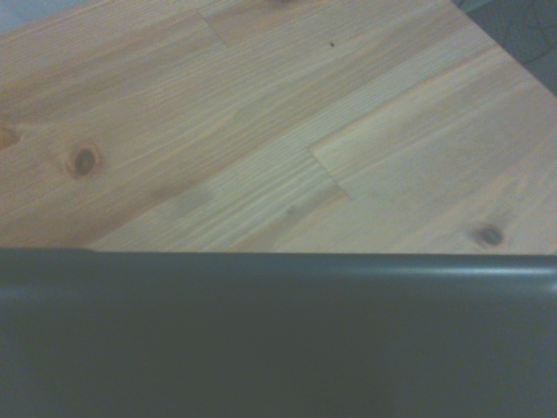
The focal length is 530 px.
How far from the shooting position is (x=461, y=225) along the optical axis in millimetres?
329

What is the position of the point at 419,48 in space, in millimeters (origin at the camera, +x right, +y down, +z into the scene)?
(108, -127, 402)

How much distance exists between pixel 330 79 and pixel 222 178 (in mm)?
115

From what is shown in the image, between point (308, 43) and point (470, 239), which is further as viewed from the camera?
point (308, 43)

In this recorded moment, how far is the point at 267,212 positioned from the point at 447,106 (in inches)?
6.28

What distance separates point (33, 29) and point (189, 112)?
0.127 meters

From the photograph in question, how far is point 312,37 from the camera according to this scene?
0.394 meters

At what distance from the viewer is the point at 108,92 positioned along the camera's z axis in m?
0.348

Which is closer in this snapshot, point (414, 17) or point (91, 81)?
point (91, 81)

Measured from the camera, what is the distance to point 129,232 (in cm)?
30.1

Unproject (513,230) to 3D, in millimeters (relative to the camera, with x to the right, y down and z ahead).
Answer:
(149, 9, 333)

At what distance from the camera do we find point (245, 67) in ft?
1.221

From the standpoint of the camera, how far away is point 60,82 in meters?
0.347

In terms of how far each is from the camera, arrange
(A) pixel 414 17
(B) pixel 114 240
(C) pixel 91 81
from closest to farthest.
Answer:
(B) pixel 114 240
(C) pixel 91 81
(A) pixel 414 17

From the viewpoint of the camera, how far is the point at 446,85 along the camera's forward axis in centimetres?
38.6

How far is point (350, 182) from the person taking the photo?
13.20 inches

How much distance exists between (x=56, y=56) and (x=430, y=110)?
0.259m

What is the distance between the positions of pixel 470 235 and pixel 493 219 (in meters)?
0.021

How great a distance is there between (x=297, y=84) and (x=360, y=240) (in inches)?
4.94

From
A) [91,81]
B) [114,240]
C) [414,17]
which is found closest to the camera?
[114,240]

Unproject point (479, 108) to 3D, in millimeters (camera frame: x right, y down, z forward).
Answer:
(146, -76, 379)

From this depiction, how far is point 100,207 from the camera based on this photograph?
1.005 ft
